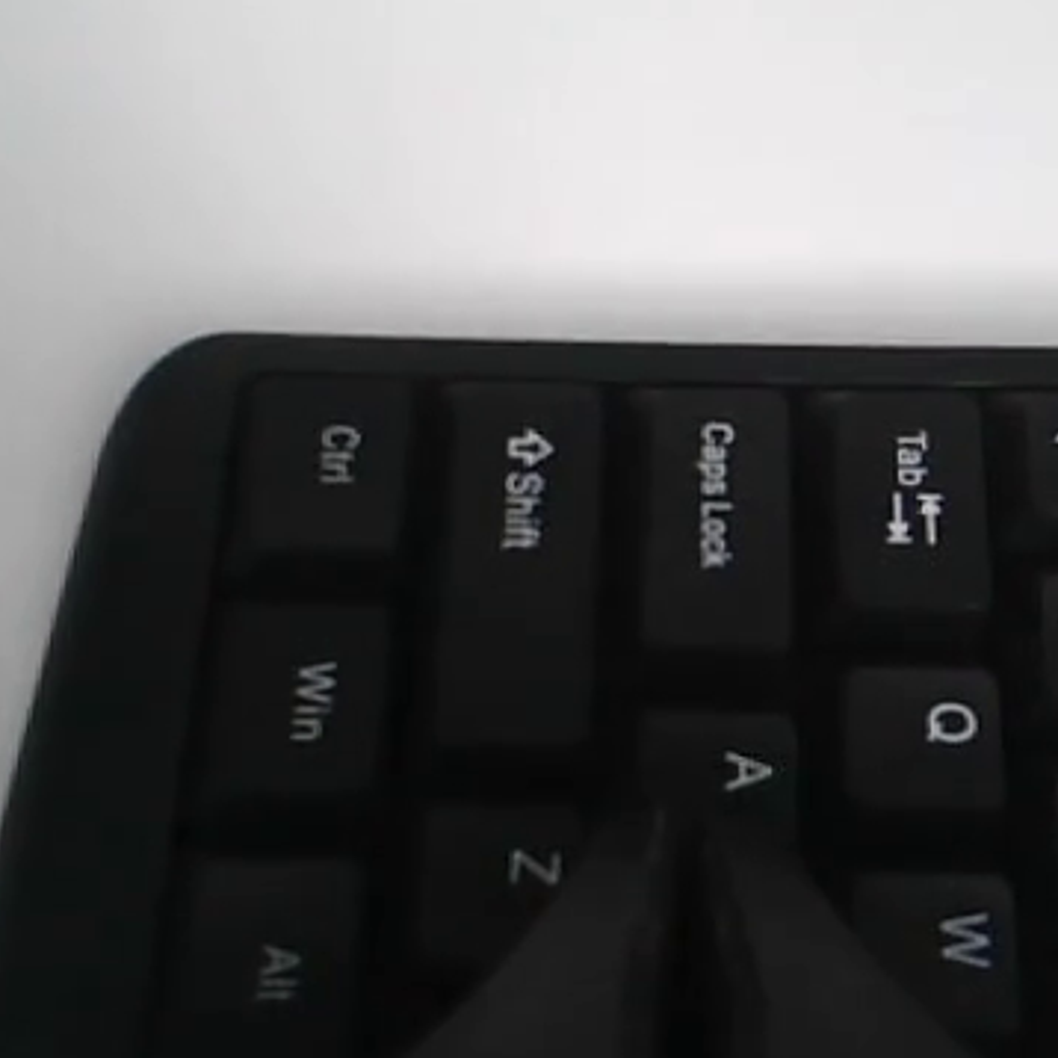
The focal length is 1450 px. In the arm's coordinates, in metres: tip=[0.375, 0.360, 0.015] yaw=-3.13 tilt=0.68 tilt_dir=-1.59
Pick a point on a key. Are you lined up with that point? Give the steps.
Key: at (749, 769)
Going straight down, the gripper lands at: (669, 992)
Gap right in the image ≈ 0.006 m
Gap up in the image ≈ 0.018 m
Image right, in the arm's axes = (cos(yaw), sin(yaw)) = (cos(-3.13), sin(-3.13)) = (-1.000, -0.012)
Image up, in the arm's axes = (-sin(yaw), cos(yaw)) = (0.012, -1.000)
Move = gap right · image right + gap up · image up = 0.006 · (-1.000, -0.012) + 0.018 · (0.012, -1.000) = (-0.006, -0.018) m
Target = tip + move = (0.375, 0.360) + (-0.006, -0.018) = (0.369, 0.342) m
Distance to move = √((-0.006)² + (-0.018)²) = 0.019 m
Lined up (within 0.02 m)? 0.019 < 0.02, so yes
